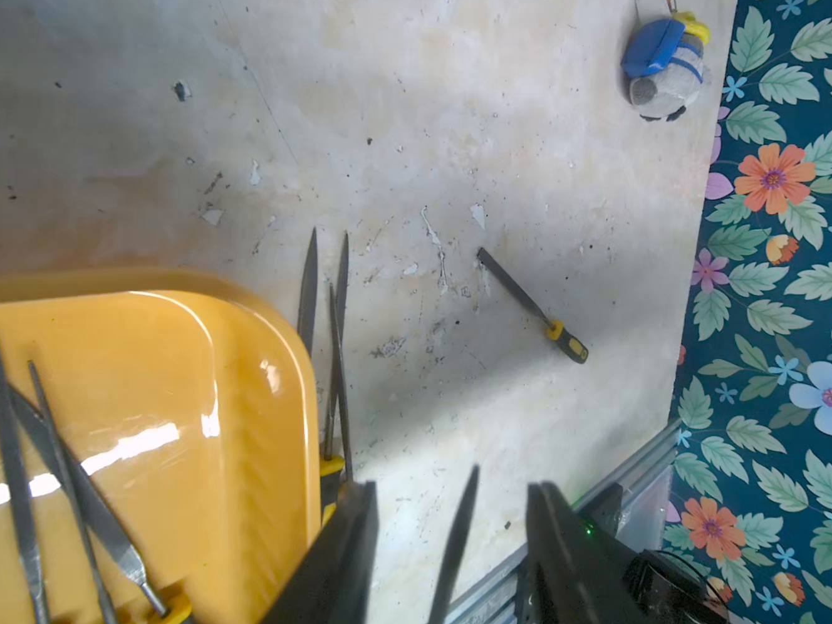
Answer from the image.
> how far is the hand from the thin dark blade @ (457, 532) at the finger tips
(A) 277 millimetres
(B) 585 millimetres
(A) 277 millimetres
